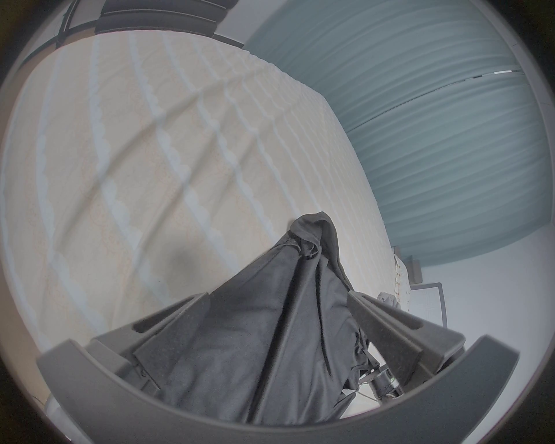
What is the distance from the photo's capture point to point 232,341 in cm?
13.1

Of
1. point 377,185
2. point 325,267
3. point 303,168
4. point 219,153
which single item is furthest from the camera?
point 377,185

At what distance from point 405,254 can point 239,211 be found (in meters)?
2.028

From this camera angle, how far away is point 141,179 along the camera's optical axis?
0.112 m

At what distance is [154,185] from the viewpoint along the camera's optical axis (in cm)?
12.1

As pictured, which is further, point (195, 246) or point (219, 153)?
point (219, 153)

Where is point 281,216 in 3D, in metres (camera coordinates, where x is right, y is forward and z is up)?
(0.007, 0.233, 0.007)

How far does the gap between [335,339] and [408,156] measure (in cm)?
147.4

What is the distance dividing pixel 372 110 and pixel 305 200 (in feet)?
4.400

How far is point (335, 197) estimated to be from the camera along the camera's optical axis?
16.02 inches

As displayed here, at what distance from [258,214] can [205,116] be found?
0.163 meters

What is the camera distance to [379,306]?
2.48 inches

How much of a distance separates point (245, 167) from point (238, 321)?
19.7cm

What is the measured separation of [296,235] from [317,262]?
55 millimetres

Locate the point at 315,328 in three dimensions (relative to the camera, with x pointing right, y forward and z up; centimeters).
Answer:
(6.5, 22.1, -18.4)

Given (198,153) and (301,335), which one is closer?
(198,153)

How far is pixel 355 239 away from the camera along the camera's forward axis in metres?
0.451

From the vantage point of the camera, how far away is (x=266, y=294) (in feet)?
0.578

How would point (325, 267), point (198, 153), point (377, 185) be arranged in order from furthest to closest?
1. point (377, 185)
2. point (325, 267)
3. point (198, 153)

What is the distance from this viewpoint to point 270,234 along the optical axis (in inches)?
8.23

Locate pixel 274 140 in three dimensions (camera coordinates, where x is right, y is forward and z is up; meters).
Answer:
(-0.006, 0.273, 0.158)

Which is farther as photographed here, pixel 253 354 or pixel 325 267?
pixel 325 267

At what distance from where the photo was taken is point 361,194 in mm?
682
